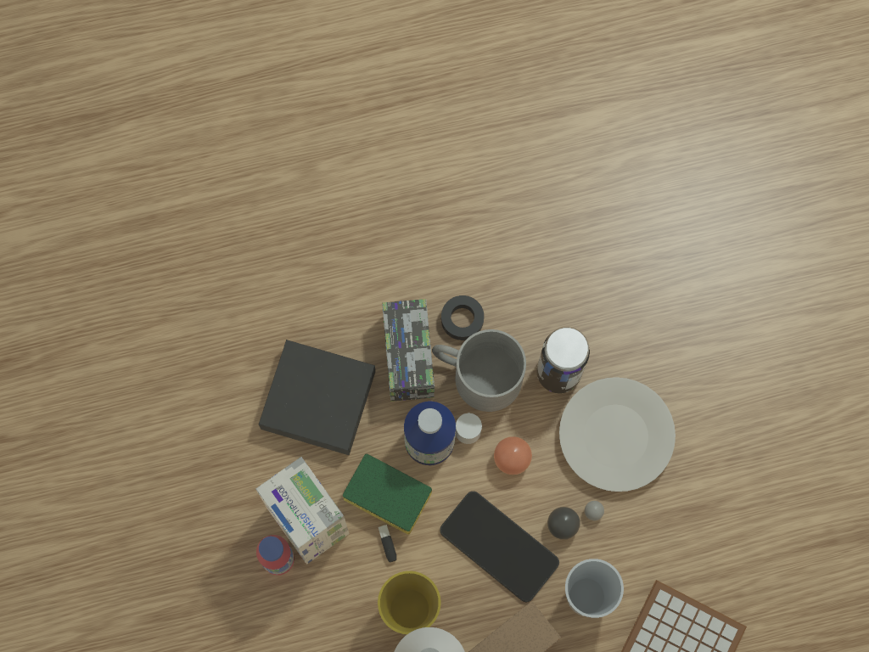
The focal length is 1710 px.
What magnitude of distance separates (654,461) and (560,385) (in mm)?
162

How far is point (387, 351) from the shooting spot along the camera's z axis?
2239 mm

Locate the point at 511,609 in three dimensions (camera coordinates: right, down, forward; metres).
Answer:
(0.100, 0.369, 2.226)

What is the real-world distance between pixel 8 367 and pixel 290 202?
1.453 feet

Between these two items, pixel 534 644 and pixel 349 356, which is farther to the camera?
pixel 349 356

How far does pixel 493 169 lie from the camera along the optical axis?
237.8 cm

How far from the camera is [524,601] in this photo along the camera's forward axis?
87.48 inches

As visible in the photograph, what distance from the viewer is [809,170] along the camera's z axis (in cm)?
238.1

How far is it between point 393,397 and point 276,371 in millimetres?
159

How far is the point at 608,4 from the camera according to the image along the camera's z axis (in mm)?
2441

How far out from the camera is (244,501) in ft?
7.41

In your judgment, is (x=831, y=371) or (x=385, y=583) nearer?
(x=385, y=583)

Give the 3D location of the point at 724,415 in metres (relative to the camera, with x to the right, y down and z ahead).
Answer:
(0.389, 0.120, 2.292)

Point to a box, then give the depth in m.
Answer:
[408,350], 2.240 m

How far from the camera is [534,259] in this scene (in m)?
2.35

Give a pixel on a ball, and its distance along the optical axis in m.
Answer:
[563, 523], 2.212 m

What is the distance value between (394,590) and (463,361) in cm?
32.5

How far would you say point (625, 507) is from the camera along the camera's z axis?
88.99 inches
